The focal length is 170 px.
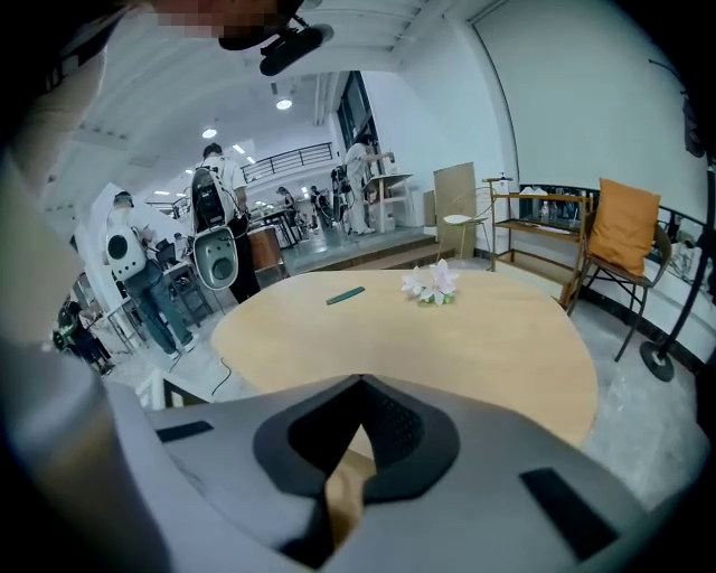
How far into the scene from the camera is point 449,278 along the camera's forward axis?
0.343 metres

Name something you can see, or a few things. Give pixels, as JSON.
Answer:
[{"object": "shelf rack", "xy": [536, 229]}, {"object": "orange cushion", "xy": [621, 229]}]

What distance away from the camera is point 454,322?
286 millimetres

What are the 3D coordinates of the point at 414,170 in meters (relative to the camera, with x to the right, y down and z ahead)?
(0.772, -1.766, 2.086)

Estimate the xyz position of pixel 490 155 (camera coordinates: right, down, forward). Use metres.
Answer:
(1.127, -1.199, 1.014)

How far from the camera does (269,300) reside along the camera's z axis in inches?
22.92

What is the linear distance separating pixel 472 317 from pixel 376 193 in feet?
10.814

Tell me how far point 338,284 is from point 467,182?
177.4 centimetres

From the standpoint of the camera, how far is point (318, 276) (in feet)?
2.239

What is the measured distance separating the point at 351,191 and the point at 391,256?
126.5cm

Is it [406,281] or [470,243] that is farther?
[470,243]

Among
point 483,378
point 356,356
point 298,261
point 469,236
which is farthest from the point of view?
point 298,261

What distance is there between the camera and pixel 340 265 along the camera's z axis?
72.38 inches

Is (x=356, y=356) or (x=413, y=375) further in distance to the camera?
(x=356, y=356)

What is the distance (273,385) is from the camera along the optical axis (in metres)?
0.244

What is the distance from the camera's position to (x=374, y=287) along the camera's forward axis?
1.601 ft

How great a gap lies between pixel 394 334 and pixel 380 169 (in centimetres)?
439.7

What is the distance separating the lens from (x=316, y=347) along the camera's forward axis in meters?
0.312
